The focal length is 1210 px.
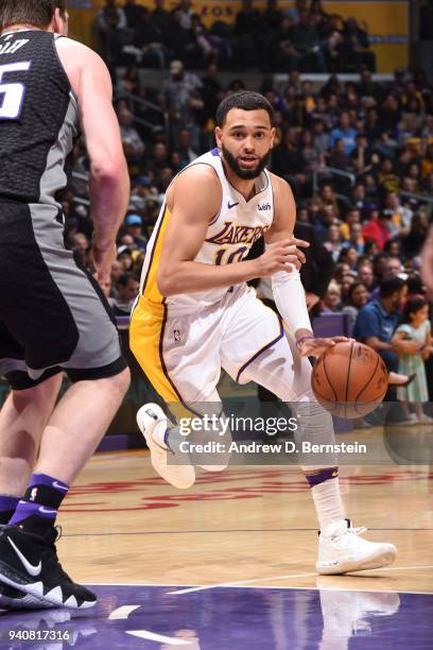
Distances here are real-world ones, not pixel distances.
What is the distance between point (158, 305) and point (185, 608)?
182 centimetres

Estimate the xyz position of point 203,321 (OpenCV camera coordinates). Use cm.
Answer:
(-6, -2, 541)

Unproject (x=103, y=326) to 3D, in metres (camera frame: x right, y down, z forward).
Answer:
(-0.35, 0.00, 3.74)

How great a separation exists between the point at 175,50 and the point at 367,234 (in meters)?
4.92

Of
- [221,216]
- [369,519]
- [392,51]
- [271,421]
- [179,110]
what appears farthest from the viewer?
[392,51]

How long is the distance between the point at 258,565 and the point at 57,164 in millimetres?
1918

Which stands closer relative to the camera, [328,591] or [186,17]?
[328,591]

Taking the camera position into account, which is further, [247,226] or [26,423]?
[247,226]

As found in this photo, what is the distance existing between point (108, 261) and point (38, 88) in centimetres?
58

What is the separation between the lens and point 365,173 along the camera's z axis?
18.5 metres

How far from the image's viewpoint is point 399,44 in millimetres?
23344

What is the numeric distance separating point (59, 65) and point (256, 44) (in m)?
17.2

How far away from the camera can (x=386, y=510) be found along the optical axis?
654 centimetres

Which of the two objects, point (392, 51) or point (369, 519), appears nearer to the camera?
point (369, 519)

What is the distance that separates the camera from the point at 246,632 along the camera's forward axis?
140 inches

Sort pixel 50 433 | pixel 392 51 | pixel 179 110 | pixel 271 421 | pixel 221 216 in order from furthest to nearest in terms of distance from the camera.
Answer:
pixel 392 51
pixel 179 110
pixel 271 421
pixel 221 216
pixel 50 433

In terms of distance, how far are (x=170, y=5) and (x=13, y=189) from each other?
59.4 feet

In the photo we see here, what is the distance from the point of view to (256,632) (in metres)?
3.56

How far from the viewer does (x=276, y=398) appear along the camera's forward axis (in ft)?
32.1

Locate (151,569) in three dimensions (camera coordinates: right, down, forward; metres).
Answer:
(-0.26, 0.96, 4.76)

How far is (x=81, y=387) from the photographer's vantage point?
3.81 meters

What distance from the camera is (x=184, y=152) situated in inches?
674

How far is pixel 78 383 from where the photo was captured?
150 inches
